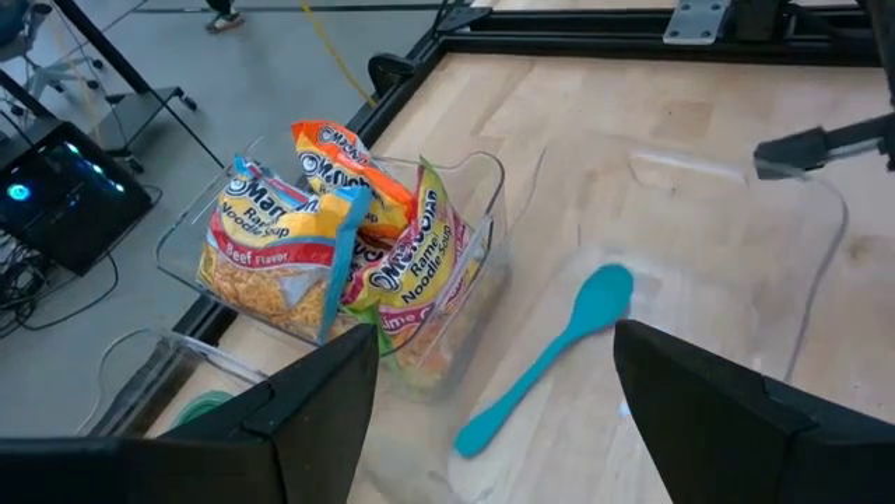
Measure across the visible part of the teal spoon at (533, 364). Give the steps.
Actual size ≈ 18.8 cm
Edges: (453, 441), (631, 273)
Size in pixels = √((631 − 453)² + (441 − 273)²) = 245 px
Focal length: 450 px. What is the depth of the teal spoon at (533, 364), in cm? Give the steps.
Depth = focal length × actual size ÷ size in pixels = 450 × 18.8 ÷ 245 = 34.5 cm
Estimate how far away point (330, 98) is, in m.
2.401
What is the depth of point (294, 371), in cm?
7.8
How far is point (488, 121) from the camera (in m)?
0.522
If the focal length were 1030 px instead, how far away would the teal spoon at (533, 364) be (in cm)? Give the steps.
Depth = focal length × actual size ÷ size in pixels = 1030 × 18.8 ÷ 245 = 79.0 cm
